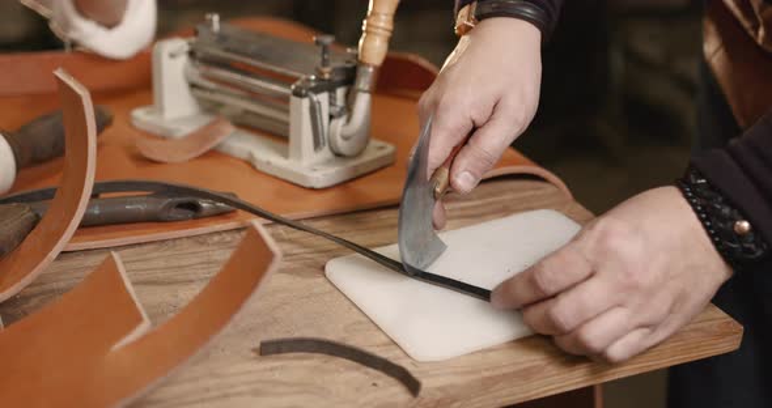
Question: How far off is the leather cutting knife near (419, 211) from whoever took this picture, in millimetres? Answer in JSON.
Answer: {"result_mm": 951}

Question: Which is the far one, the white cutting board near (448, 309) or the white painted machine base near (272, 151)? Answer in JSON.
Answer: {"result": "white painted machine base"}

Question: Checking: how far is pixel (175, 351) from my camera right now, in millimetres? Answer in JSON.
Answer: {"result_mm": 789}

